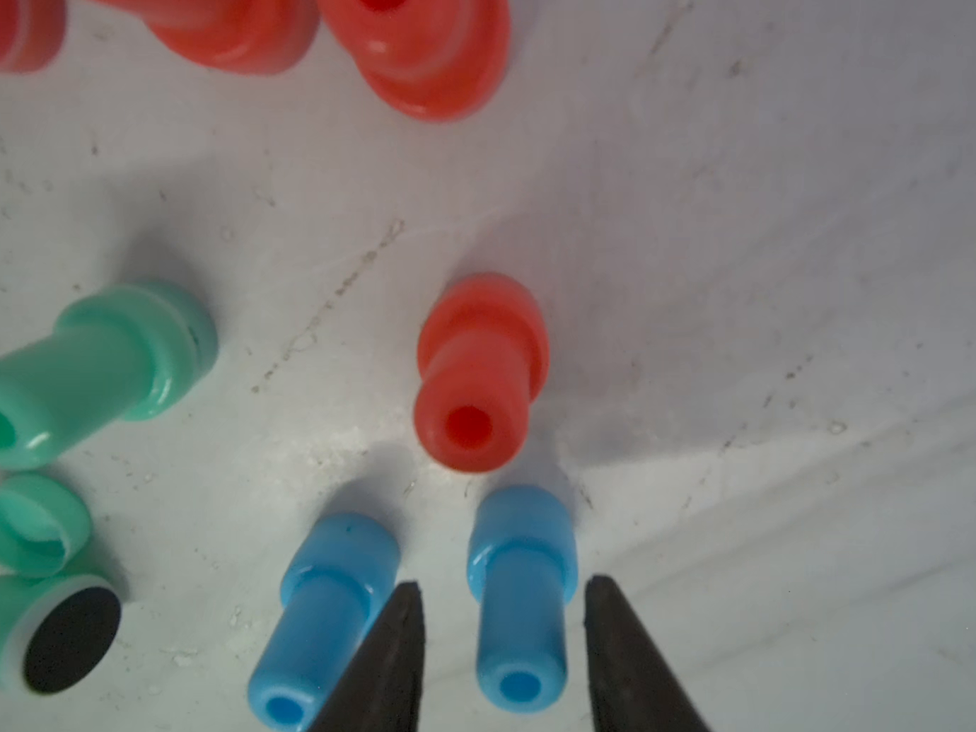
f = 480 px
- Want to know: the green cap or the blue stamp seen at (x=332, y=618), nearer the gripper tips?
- The blue stamp
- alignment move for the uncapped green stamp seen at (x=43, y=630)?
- Left 11.5 centimeters and down 2.7 centimeters
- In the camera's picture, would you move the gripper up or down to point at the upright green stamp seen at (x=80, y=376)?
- Up
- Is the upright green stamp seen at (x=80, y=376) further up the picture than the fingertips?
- Yes
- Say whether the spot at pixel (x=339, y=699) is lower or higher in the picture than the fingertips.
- Lower
